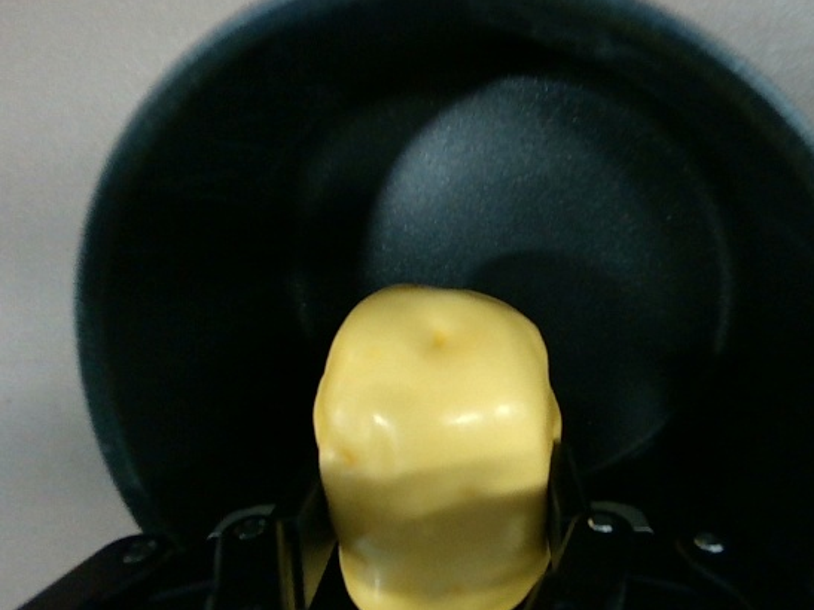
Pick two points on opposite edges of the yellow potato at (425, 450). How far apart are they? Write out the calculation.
Real size ≈ 6.0 cm
Edge pixels: (319, 450), (558, 450)
Size in the image = 558 - 319 = 239 px
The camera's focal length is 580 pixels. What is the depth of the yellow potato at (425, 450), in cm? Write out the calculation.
Depth = focal length · real size / size in the image = 580 · 6.0 / 239 = 14.6 cm
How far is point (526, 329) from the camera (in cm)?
15.4
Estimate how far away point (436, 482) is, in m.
0.137
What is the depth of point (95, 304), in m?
0.126
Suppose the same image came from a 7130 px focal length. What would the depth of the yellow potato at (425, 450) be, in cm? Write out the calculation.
Depth = focal length · real size / size in the image = 7130 · 6.0 / 239 = 179.0 cm
